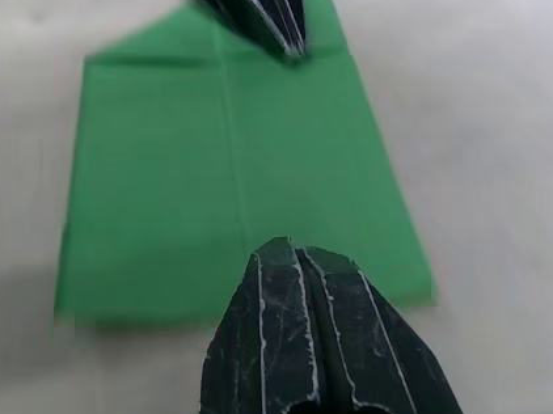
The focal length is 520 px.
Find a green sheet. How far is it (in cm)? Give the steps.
Location: (215, 150)
Edges: (67, 225), (371, 116)
Size in the image = sqrt((371 - 67)^2 + (225 - 116)^2) = 323 px
True size ≈ 7.6 cm
Depth = focal length * true size / size in the image = 520 * 7.6 / 323 = 12.2 cm
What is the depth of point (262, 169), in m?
0.119
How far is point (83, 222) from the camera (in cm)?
10.8
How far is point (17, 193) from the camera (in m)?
0.110
